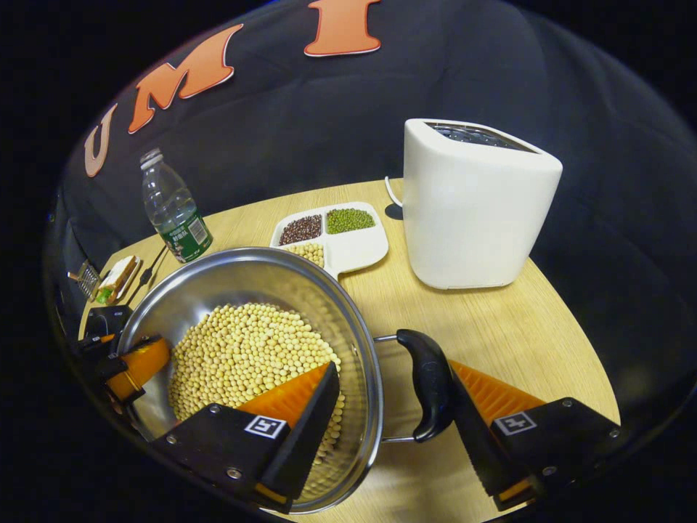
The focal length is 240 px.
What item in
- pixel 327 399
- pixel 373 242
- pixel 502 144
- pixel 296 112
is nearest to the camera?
pixel 327 399

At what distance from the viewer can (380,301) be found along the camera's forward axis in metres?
0.20

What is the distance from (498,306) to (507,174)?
129mm

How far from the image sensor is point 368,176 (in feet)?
1.62

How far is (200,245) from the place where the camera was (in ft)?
0.76

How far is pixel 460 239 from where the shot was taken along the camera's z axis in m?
0.15

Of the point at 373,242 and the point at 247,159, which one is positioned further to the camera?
the point at 247,159

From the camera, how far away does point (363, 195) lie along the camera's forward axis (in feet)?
1.27

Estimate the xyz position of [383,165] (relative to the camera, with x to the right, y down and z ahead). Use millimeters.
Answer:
(71, -244, 472)

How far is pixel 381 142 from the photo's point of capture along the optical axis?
1.408 feet

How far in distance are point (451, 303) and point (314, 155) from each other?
1.425ft

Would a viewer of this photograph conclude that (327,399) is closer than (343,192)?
Yes

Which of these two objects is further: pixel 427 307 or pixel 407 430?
pixel 427 307

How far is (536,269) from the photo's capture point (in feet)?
0.62

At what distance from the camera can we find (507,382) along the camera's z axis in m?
0.12

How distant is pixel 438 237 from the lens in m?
0.15

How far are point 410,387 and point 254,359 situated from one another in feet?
0.40

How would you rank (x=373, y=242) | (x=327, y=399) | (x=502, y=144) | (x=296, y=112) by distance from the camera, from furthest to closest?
(x=296, y=112) > (x=373, y=242) > (x=502, y=144) > (x=327, y=399)

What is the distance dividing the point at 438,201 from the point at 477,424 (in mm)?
143

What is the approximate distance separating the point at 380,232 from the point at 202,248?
21.3 cm

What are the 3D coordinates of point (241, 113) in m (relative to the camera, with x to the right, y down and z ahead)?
(-0.243, -0.346, 0.353)

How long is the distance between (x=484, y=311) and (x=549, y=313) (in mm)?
68

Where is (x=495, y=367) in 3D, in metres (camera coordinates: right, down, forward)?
(0.104, 0.090, 0.128)
